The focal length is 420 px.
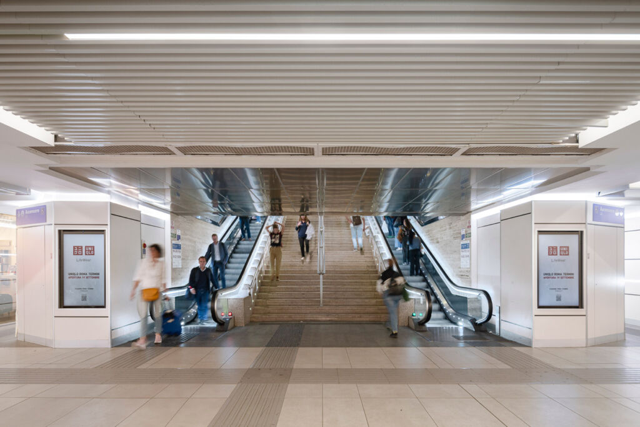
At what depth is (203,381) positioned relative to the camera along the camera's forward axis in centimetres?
530

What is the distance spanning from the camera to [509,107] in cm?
399

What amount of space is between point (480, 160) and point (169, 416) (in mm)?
4964

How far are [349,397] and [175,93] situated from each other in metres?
3.58

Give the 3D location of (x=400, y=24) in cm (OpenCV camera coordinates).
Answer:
(53, -123, 276)

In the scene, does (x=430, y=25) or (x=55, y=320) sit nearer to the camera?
(x=430, y=25)

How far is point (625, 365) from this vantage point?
626cm

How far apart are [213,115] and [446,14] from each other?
8.05 feet

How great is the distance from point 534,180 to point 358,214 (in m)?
5.50

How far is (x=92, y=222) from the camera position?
761 centimetres

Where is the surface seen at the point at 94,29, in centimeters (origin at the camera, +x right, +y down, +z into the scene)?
(-147, -120, 275)

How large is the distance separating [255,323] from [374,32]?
856 centimetres

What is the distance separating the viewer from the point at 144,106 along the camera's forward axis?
13.0ft

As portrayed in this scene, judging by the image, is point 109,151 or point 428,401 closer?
point 428,401

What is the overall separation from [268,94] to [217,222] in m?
13.6

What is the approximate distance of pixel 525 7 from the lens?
256 cm

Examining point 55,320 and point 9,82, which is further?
point 55,320

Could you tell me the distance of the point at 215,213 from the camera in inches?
475

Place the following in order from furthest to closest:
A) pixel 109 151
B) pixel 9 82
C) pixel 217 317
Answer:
pixel 217 317, pixel 109 151, pixel 9 82

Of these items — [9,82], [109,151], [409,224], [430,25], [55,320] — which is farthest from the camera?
[409,224]

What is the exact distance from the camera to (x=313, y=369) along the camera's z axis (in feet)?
19.1

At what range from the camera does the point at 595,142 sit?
4.74m

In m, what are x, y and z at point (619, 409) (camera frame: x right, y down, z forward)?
(3.07, 2.01, 4.34)
